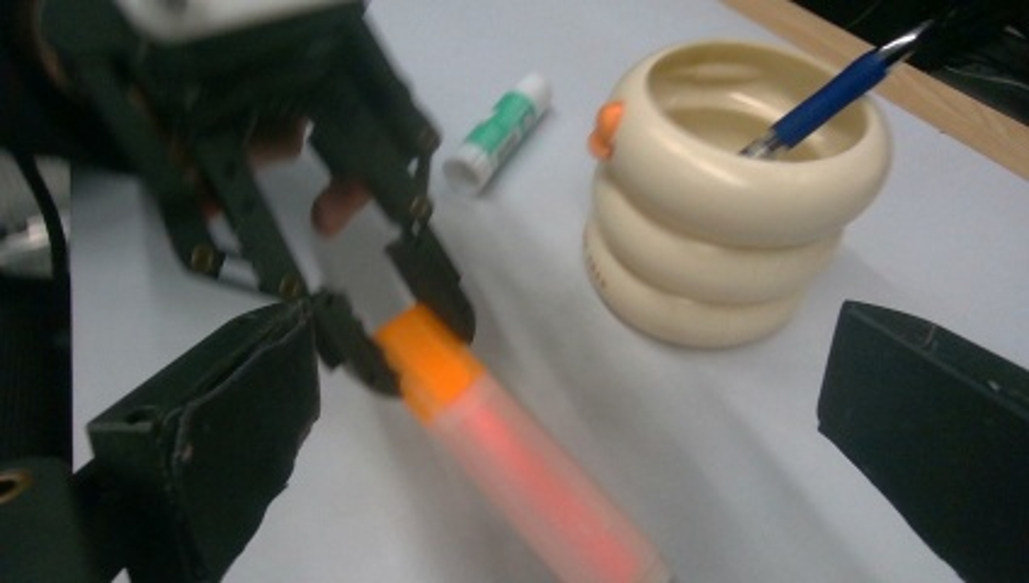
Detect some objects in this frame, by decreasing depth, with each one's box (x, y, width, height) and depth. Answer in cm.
- green glue stick: [442, 73, 109, 121], 28.6 cm
- cream ceramic cup: [585, 41, 306, 306], 19.0 cm
- blue pen: [740, 19, 192, 139], 17.7 cm

